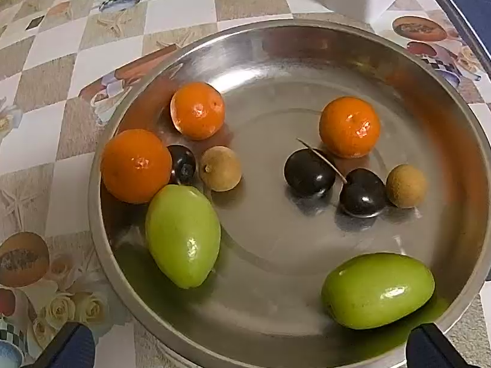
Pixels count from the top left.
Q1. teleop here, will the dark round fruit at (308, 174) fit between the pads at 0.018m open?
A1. No

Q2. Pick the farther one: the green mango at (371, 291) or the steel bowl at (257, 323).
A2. The steel bowl

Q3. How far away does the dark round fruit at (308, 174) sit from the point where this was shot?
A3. About 0.199m

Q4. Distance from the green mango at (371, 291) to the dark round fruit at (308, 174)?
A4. About 0.074m

